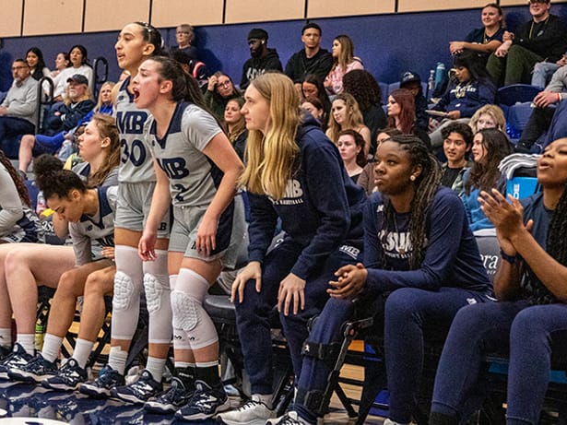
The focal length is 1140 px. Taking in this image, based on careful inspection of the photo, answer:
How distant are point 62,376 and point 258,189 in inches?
51.9

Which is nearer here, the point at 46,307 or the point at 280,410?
the point at 280,410

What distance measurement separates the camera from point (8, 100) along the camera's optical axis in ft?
37.2

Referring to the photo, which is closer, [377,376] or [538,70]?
[377,376]

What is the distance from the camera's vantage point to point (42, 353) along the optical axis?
526 centimetres

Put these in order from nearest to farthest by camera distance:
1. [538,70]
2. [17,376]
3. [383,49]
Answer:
[17,376] → [538,70] → [383,49]

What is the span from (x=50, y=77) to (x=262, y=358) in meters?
7.67

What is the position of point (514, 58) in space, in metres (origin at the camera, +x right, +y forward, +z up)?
(1.77, 8.88, 1.18)

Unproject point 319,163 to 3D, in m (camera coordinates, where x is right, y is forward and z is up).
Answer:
(0.14, 4.37, 0.19)

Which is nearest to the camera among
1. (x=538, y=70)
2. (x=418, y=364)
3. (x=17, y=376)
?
(x=418, y=364)

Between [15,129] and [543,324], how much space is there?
322 inches

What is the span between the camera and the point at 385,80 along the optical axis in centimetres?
1075

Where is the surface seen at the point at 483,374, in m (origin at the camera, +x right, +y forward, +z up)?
(0.69, 3.99, -0.56)

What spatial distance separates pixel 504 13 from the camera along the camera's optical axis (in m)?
10.1

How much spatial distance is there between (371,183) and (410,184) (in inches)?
72.3

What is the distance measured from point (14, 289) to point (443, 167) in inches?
92.7

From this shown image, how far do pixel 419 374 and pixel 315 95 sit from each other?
3.73 m

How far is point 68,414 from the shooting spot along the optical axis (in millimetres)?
4451

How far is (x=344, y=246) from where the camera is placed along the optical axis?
4.51 m

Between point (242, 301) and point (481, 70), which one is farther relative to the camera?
point (481, 70)

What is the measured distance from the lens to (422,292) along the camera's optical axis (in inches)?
157

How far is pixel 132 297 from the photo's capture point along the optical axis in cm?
501

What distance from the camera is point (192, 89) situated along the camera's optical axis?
4.88 metres
